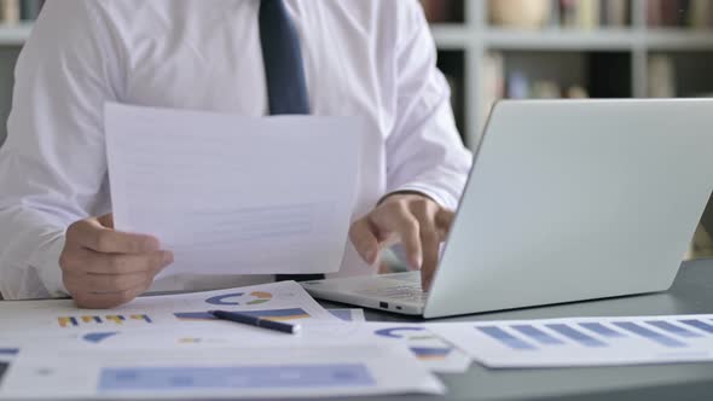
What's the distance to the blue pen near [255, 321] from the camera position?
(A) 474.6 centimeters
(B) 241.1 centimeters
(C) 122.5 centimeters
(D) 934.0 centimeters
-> C
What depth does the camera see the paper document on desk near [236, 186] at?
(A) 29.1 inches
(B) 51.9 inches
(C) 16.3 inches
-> B
